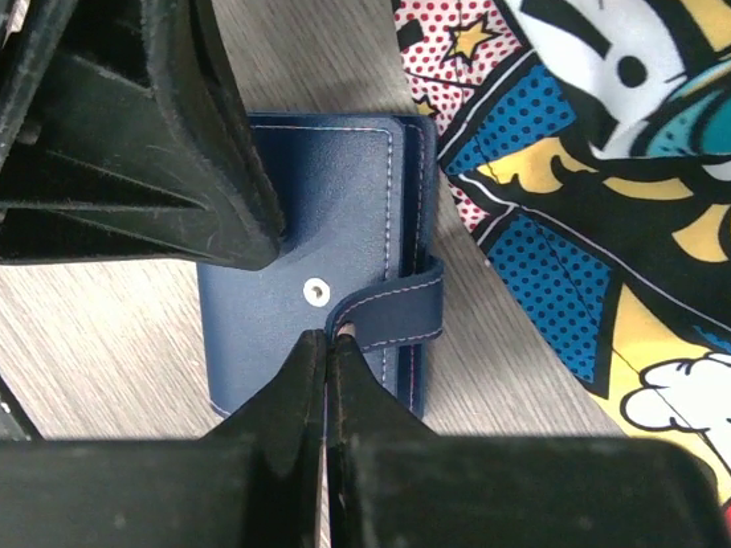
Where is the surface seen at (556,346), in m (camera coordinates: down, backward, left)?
(0.022, -0.176, -0.057)

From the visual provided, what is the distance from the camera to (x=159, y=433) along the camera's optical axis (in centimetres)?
24.1

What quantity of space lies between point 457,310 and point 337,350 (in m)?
0.068

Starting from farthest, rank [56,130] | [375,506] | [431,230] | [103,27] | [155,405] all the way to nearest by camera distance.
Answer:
[155,405], [431,230], [56,130], [103,27], [375,506]

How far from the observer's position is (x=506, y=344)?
18.3 cm

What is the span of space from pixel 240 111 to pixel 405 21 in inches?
2.21

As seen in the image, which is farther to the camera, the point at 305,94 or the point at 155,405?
the point at 155,405

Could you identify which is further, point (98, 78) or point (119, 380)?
point (119, 380)

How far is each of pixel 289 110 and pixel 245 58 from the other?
2.1cm

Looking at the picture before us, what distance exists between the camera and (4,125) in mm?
84

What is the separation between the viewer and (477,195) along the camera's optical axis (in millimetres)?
165

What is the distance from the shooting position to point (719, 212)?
150 millimetres

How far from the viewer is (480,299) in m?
0.181

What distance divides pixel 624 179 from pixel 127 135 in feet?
0.406

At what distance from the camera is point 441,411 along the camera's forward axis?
19.8 cm

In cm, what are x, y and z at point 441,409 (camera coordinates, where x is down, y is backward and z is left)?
(4.7, -19.8, -2.6)

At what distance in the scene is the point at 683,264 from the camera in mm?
154

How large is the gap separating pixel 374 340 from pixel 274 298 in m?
0.040

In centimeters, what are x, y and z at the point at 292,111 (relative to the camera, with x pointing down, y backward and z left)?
(-5.1, -17.8, 2.3)

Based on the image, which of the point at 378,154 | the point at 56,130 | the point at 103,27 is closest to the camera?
the point at 103,27

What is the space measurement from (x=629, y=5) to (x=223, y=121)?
0.275 ft

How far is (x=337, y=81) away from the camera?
17.1 cm

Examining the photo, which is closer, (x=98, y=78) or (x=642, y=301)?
(x=98, y=78)
